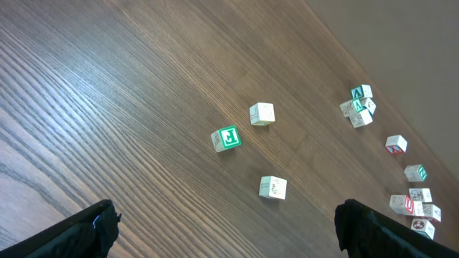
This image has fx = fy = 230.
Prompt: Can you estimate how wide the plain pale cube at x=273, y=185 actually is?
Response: 0.038 meters.

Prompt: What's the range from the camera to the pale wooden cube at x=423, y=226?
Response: 0.500 meters.

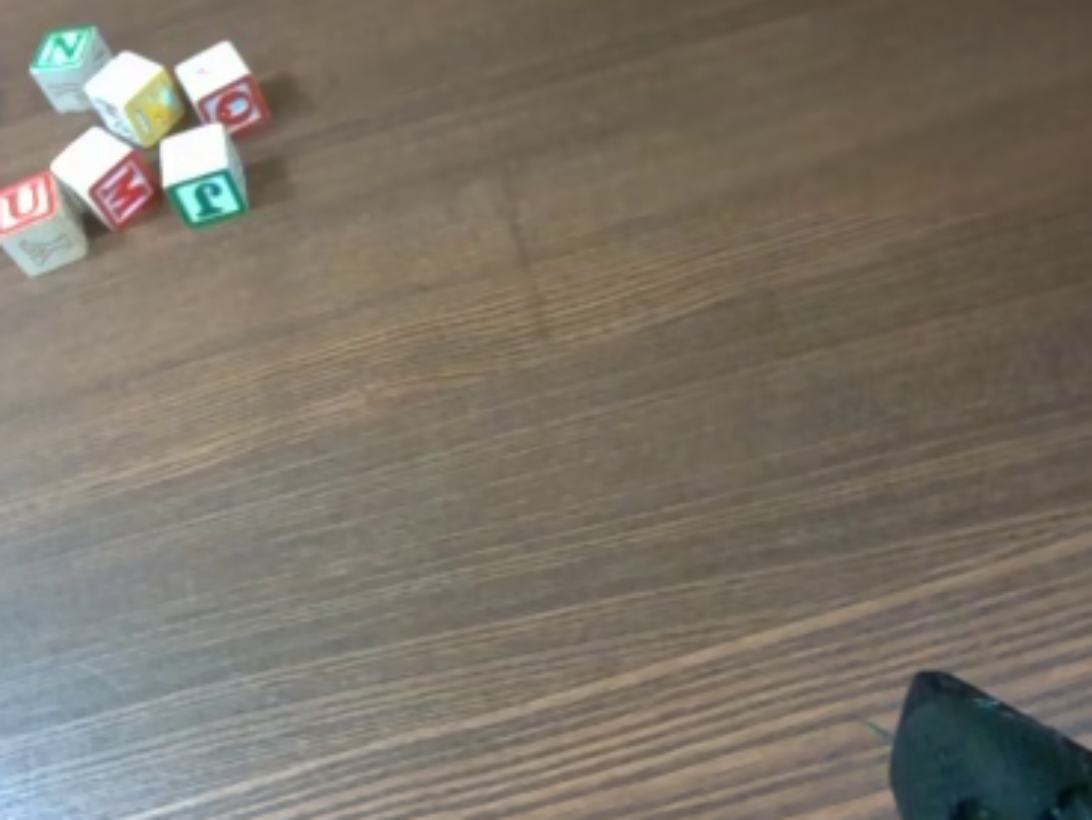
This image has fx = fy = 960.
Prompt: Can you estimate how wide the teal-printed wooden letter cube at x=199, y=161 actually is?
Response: 0.034 meters.

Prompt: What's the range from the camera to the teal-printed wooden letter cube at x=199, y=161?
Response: 0.425 meters.

